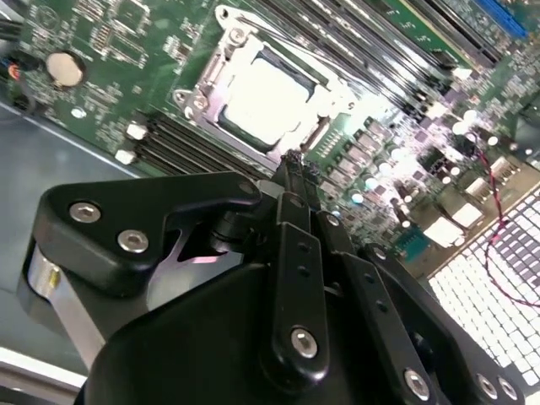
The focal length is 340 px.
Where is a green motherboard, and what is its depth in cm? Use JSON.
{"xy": [385, 90], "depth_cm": 20.9}
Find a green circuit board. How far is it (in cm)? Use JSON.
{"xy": [145, 50], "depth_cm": 20.0}
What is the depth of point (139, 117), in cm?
20.3
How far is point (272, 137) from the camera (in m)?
0.219
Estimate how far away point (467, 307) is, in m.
0.204
